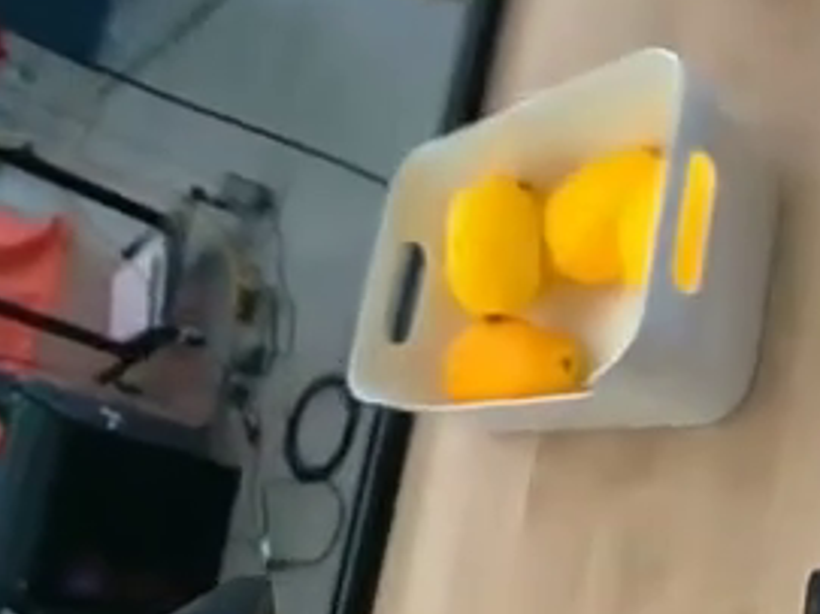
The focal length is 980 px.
How far back from the lens is the white basket near (673, 340)?
A: 2.078 m
B: 0.657 m
C: 1.169 m
D: 0.370 m
D
How wide is the yellow fruit near (491, 240) where the fingers would close on it?
A: 0.044 m
B: 0.016 m
C: 0.010 m
D: 0.027 m
A
What's the physical length of the yellow fruit near (491, 240)?
A: 0.096 m
B: 0.064 m
B
